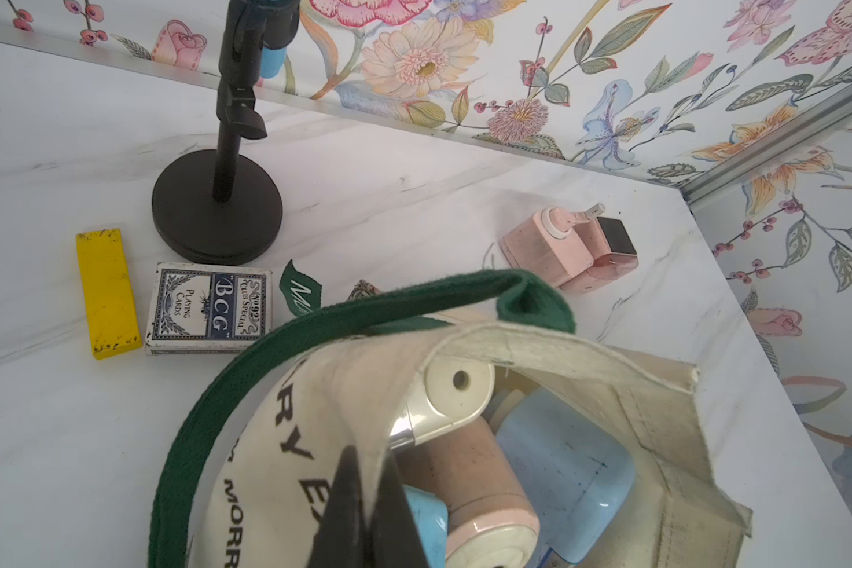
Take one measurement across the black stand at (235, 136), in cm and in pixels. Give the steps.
Physical size: about 19.6 cm
Edge pixels: (201, 261), (274, 0)
Size in pixels = sqrt((274 - 201)^2 + (261 - 0)^2) = 271 px
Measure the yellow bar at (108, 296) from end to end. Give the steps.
Physical size: about 9.2 cm
Edge pixels: (97, 231), (118, 354)
Size in pixels = sqrt((118 - 97)^2 + (354 - 231)^2) = 125 px
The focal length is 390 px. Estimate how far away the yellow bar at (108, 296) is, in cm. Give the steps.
Distance = focal length * physical size / size in pixels = 390 * 9.2 / 125 = 28.7 cm
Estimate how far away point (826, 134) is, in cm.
61.0
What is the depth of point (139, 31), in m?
0.398
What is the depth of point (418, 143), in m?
0.499
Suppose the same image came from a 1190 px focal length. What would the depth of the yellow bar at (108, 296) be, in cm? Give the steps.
Distance = focal length * physical size / size in pixels = 1190 * 9.2 / 125 = 87.6 cm
